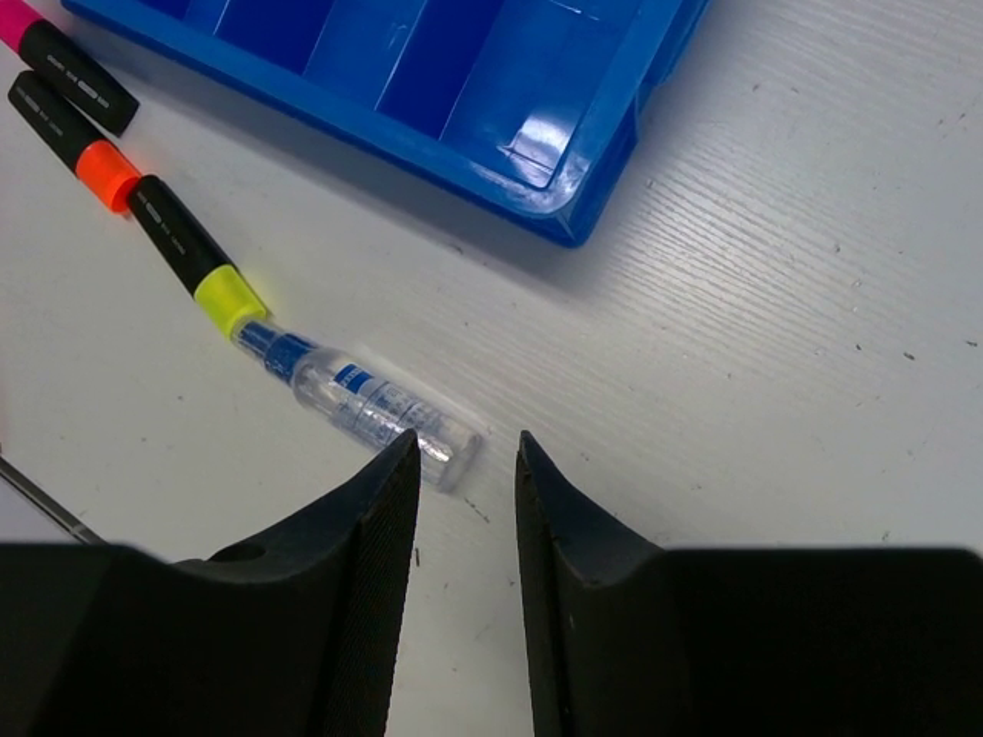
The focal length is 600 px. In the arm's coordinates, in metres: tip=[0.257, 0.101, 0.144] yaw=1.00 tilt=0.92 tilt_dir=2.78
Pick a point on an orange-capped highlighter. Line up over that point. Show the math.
Orange-capped highlighter: pixel (97, 161)
Spot straight below the gripper: (551, 415)
Offset right in the picture: about -0.247 m
Offset up in the picture: about 0.133 m
Picture right, in the arm's axes = (cos(yaw), sin(yaw)) = (cos(1.00), sin(1.00)) = (0.540, 0.841)
Picture up, in the arm's axes = (-sin(yaw), cos(yaw)) = (-0.841, 0.540)
Move = offset right * picture right + offset up * picture up = -0.247 * (0.540, 0.841) + 0.133 * (-0.841, 0.540) = (-0.245, -0.136) m
Target = tip + move = (0.257, 0.101) + (-0.245, -0.136) = (0.012, -0.035) m
Distance to move = sqrt((-0.245)^2 + (-0.136)^2) = 0.280 m
Lined up before moving (within 0.02 m)? 0.280 >= 0.02, so no
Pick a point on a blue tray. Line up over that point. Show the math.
Blue tray: pixel (510, 100)
Spot straight below the gripper: (551, 415)
Offset right in the picture: about -0.019 m
Offset up in the picture: about 0.145 m
Picture right, in the arm's axes = (cos(yaw), sin(yaw)) = (cos(1.00), sin(1.00)) = (0.540, 0.841)
Picture up, in the arm's axes = (-sin(yaw), cos(yaw)) = (-0.841, 0.540)
Move = offset right * picture right + offset up * picture up = -0.019 * (0.540, 0.841) + 0.145 * (-0.841, 0.540) = (-0.132, 0.062) m
Target = tip + move = (0.257, 0.101) + (-0.132, 0.062) = (0.125, 0.163) m
Distance to move = sqrt((-0.132)^2 + 0.062^2) = 0.146 m
Lined up before moving (within 0.02 m)? 0.146 >= 0.02, so no
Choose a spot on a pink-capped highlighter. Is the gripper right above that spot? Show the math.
Pink-capped highlighter: pixel (49, 52)
Spot straight below the gripper: (551, 415)
Offset right in the picture: about -0.278 m
Offset up in the picture: about 0.195 m
Picture right, in the arm's axes = (cos(yaw), sin(yaw)) = (cos(1.00), sin(1.00)) = (0.540, 0.841)
Picture up, in the arm's axes = (-sin(yaw), cos(yaw)) = (-0.841, 0.540)
Move = offset right * picture right + offset up * picture up = -0.278 * (0.540, 0.841) + 0.195 * (-0.841, 0.540) = (-0.314, -0.128) m
Target = tip + move = (0.257, 0.101) + (-0.314, -0.128) = (-0.057, -0.027) m
Distance to move = sqrt((-0.314)^2 + (-0.128)^2) = 0.339 m
Lined up (within 0.02 m)? 0.339 >= 0.02, so no
